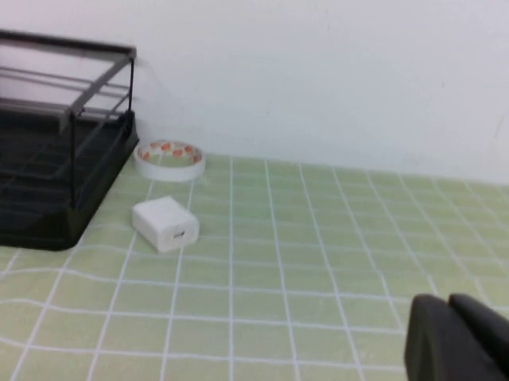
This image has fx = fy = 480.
How about the white cube, does it exceed 12 cm across?
Answer:
no
How far away from the viewer does the white cube sit?
Answer:
approx. 44.9 cm
